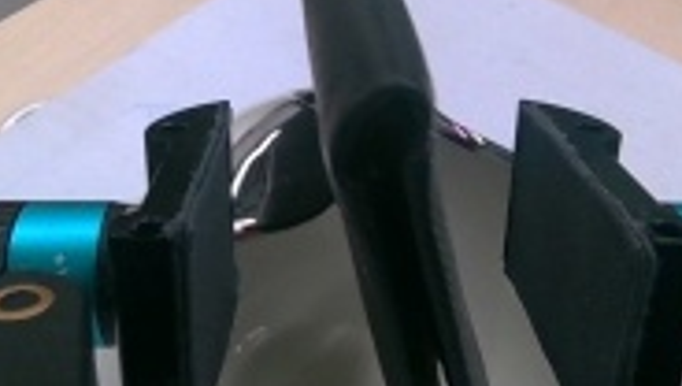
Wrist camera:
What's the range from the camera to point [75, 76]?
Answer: I'd say 37.0 centimeters.
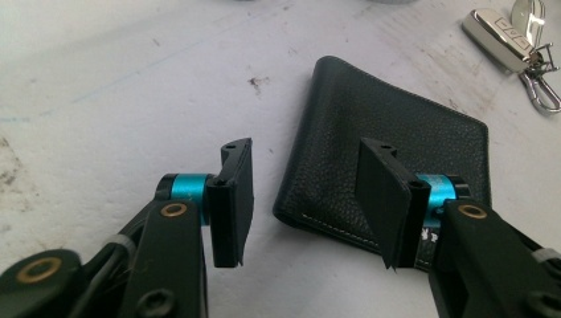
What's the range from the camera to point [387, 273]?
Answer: I'd say 13.6 centimeters.
